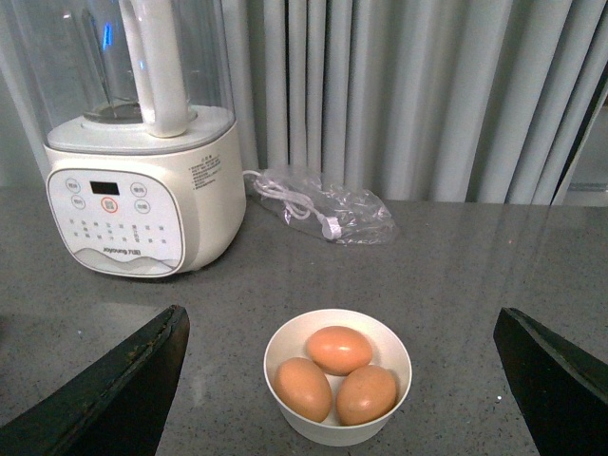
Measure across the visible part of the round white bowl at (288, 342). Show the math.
Actual size ≈ 11.7 cm
Edge pixels: (291, 425), (377, 320)
Size in pixels = √((377 - 291)² + (425 - 320)²) = 136 px
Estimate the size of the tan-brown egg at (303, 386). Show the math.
Actual size ≈ 4.9 cm
Edge pixels: (276, 373), (332, 400)
Size in pixels = √((332 - 276)² + (400 - 373)²) = 62 px
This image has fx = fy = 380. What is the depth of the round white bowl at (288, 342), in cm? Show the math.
Depth = focal length × actual size / size in pixels = 380 × 11.7 / 136 = 32.7 cm
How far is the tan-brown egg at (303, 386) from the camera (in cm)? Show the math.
Depth = focal length × actual size / size in pixels = 380 × 4.9 / 62 = 30.0 cm
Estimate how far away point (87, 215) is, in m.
0.405
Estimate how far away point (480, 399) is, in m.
0.328
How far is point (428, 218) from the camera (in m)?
0.612
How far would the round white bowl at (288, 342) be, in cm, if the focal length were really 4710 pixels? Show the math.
Depth = focal length × actual size / size in pixels = 4710 × 11.7 / 136 = 405.2 cm
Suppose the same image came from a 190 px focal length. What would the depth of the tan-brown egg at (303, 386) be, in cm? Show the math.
Depth = focal length × actual size / size in pixels = 190 × 4.9 / 62 = 15.0 cm
